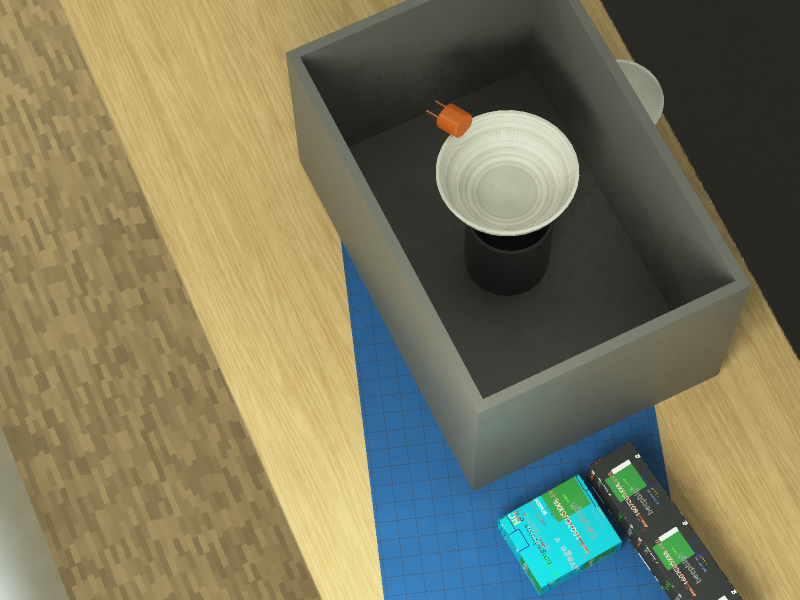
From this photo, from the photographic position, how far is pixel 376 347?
201.2cm

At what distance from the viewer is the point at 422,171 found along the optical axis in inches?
81.82

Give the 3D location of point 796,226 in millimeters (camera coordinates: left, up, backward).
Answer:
(-496, 92, -2643)

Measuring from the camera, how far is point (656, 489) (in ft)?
6.28

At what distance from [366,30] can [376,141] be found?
0.698ft

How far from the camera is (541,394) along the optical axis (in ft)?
5.87

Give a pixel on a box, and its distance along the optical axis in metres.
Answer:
(559, 534), 1.908 metres

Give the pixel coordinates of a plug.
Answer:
[452,119]

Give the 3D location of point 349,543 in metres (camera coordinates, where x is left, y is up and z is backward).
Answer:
(0.046, -0.224, -1.940)

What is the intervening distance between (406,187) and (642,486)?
15.15 inches

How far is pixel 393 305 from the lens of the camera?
75.81 inches

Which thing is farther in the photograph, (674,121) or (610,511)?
(674,121)

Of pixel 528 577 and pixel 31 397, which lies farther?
pixel 31 397

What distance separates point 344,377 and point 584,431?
0.23 metres

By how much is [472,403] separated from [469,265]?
11.21 inches

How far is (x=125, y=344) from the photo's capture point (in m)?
2.97

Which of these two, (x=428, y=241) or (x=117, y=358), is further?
(x=117, y=358)

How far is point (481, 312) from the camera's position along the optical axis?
2.02 meters

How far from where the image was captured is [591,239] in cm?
204.8
